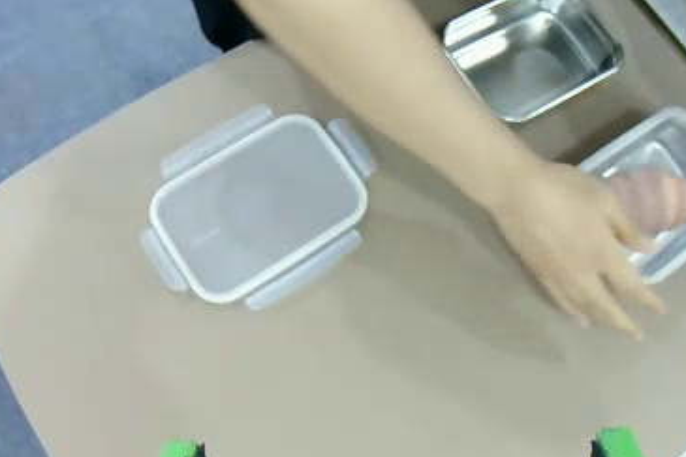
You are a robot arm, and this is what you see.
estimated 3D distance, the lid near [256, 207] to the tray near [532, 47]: 35.4 centimeters
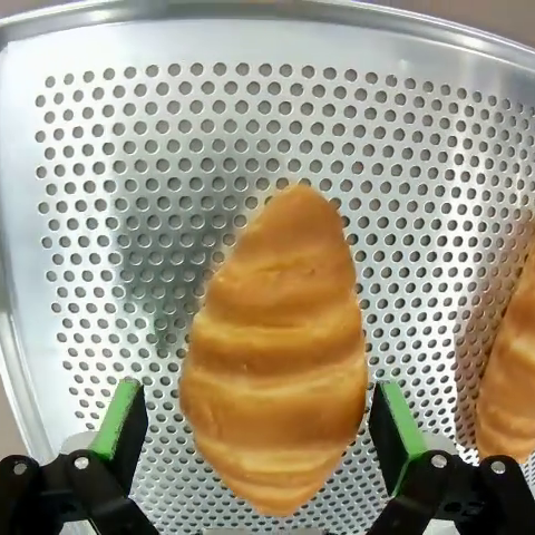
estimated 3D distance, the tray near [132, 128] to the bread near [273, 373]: 9.8 centimeters
